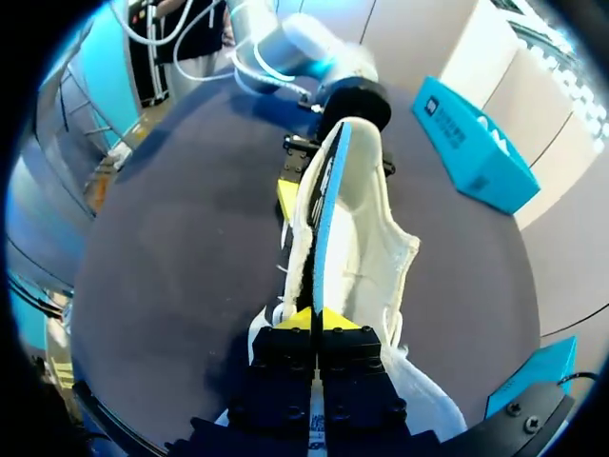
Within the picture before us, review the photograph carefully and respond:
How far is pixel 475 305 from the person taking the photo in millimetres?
224

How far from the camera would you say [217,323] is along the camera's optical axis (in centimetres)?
15.9

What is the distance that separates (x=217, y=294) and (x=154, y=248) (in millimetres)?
99

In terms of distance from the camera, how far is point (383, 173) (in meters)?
0.159

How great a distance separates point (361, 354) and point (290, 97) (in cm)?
47.8

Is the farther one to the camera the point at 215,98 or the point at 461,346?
the point at 215,98

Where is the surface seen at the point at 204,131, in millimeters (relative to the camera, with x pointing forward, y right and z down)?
(275, -198, -178)

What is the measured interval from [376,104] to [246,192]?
7.05 inches

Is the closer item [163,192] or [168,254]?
[168,254]

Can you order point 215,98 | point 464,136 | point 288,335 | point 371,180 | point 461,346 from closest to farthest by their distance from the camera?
point 288,335 < point 371,180 < point 461,346 < point 464,136 < point 215,98

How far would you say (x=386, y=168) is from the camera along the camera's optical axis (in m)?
0.217

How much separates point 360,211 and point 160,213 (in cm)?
23.8

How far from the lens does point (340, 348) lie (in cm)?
7.3

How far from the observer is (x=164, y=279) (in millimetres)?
163

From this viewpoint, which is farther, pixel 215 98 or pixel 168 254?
pixel 215 98

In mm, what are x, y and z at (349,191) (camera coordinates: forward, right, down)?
(188, 31, -41)

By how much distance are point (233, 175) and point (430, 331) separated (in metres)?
0.320

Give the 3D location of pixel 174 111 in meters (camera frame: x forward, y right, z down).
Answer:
(0.297, -0.319, -0.273)

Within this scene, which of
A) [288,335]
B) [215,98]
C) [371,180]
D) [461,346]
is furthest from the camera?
[215,98]

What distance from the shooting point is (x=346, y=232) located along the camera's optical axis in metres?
0.181

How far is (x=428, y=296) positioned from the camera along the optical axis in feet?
0.710

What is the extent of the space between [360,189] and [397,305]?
10.7 centimetres

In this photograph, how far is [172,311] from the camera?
15.1 cm
